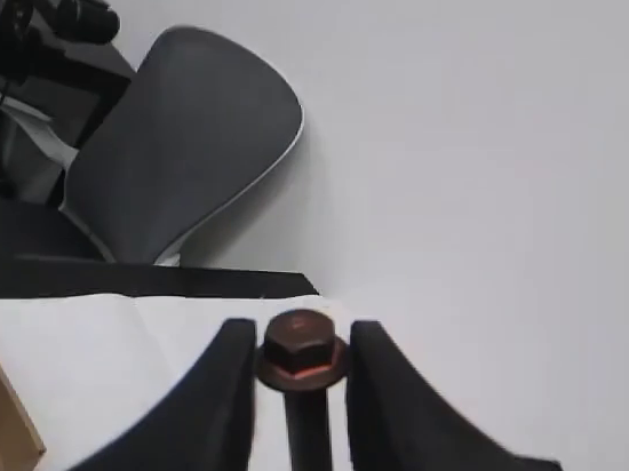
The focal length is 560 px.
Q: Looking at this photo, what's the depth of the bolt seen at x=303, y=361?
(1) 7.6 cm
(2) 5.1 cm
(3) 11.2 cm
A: 3
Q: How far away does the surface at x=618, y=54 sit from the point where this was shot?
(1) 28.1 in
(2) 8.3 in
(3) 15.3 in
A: 1
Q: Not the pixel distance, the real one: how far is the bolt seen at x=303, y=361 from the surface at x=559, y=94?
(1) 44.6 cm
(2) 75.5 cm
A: 2
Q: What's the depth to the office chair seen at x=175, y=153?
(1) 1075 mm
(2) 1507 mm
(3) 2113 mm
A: 1
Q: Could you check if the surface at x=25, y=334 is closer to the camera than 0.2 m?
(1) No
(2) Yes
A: 1
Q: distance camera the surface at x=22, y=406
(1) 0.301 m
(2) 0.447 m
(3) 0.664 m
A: 2
